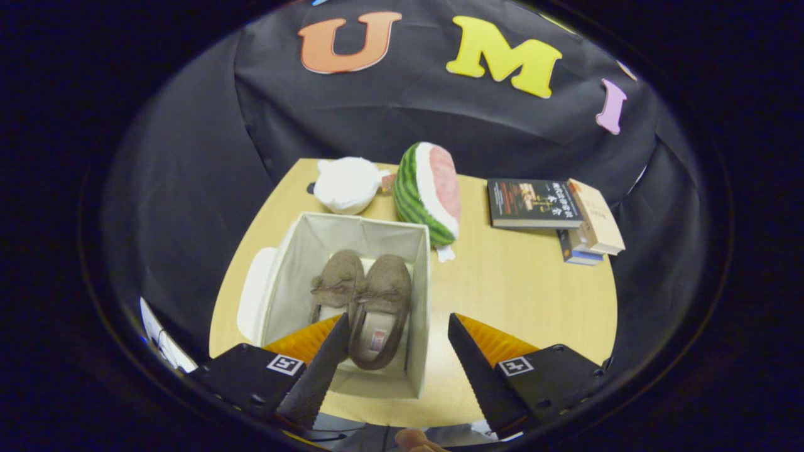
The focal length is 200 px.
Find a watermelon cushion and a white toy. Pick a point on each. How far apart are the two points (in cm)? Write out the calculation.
Watermelon cushion: at (428, 191), depth ≈ 38.3 cm
White toy: at (346, 183), depth ≈ 42.4 cm
Gap in the image plane ≈ 17.8 cm
Depth gap = 42.4 − 38.3 = 4.1 cm
Straight-line distance = √(gap in the image plane² + depth gap²) = √(17.8² + 4.1²) = 18.3 cm
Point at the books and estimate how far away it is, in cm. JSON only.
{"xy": [553, 211], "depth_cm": 43.4}
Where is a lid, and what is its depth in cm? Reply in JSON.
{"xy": [254, 292], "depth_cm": 32.5}
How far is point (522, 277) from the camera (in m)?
0.41
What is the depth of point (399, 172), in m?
0.43
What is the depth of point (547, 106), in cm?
42.1
